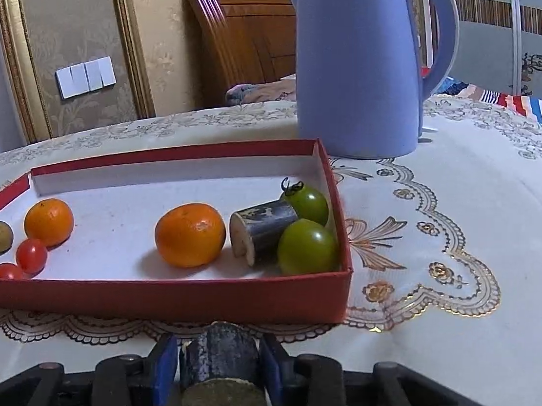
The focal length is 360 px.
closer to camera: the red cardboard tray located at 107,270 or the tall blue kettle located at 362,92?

the red cardboard tray

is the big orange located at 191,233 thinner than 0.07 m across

yes

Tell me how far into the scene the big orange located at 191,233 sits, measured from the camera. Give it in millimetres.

approximately 212 mm

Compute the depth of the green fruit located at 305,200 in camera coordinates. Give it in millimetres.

approximately 218 mm

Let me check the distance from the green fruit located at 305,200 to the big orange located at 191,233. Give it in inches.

approximately 3 in

